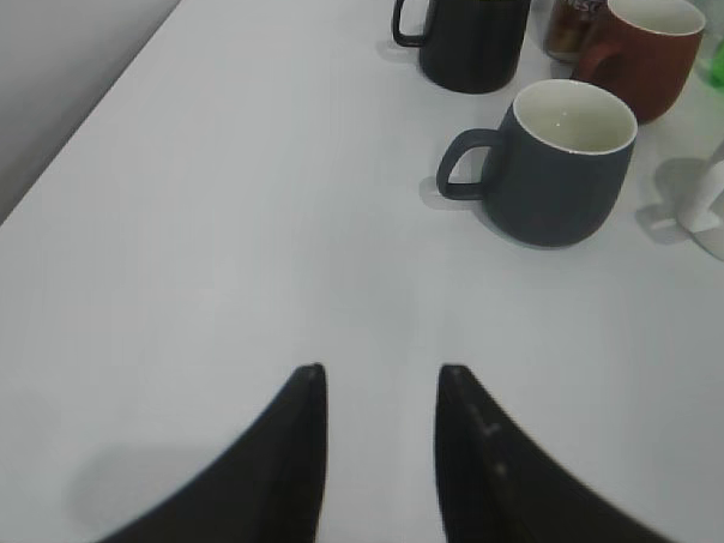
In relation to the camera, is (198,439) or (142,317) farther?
(142,317)

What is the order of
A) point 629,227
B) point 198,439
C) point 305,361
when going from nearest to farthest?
point 198,439
point 305,361
point 629,227

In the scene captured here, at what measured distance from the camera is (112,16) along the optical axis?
543 mm

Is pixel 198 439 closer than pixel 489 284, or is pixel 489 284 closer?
pixel 198 439

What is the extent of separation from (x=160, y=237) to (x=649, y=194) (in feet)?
1.150

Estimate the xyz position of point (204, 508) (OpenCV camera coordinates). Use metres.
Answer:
(-0.019, 0.028, 0.072)

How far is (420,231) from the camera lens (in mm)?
398

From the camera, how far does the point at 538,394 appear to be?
12.71 inches

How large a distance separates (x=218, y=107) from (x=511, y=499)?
17.80 inches

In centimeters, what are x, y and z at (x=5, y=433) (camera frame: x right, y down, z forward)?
(-17.2, 7.8, 29.3)

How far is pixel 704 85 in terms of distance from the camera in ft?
1.801

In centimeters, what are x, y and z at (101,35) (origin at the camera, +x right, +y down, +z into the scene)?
(-23.9, -21.7, 54.0)

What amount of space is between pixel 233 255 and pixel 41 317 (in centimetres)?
11.1

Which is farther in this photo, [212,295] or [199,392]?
[212,295]

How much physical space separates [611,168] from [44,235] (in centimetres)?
35.0

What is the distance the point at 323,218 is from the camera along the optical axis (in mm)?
400

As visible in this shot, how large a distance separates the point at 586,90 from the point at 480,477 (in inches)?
14.37

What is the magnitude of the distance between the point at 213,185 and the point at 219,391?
163mm

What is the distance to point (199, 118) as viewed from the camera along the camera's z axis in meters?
0.463

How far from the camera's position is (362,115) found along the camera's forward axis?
0.480m

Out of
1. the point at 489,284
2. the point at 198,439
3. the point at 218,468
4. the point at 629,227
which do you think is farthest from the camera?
the point at 629,227

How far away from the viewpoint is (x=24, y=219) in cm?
38.3

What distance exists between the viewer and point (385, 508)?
0.280 m
